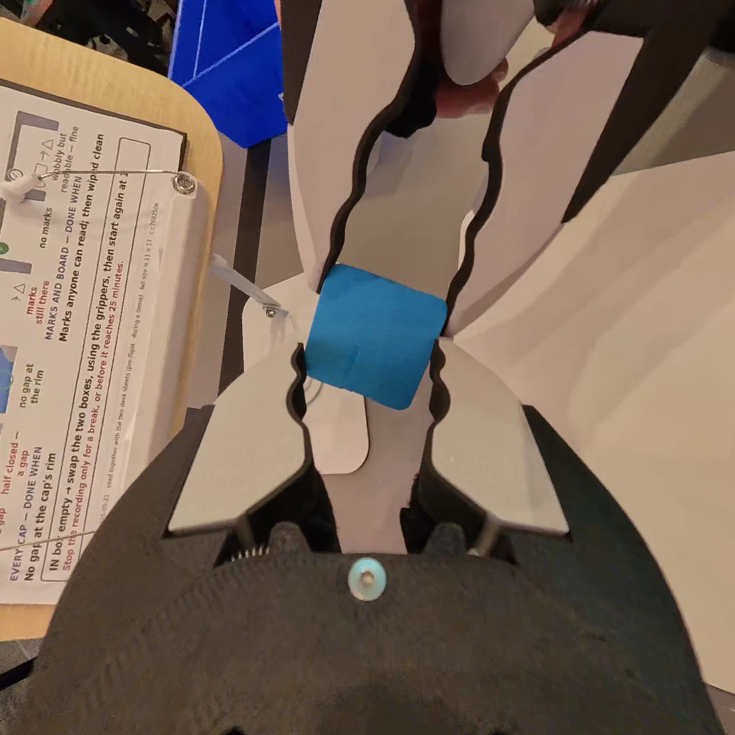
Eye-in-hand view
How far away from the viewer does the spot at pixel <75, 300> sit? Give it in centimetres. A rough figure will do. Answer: 18 cm
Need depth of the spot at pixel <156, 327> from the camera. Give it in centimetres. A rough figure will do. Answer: 17 cm
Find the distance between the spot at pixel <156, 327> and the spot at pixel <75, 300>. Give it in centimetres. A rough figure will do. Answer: 5 cm
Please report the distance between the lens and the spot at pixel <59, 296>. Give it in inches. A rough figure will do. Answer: 7 in
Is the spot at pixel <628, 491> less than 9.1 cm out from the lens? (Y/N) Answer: N
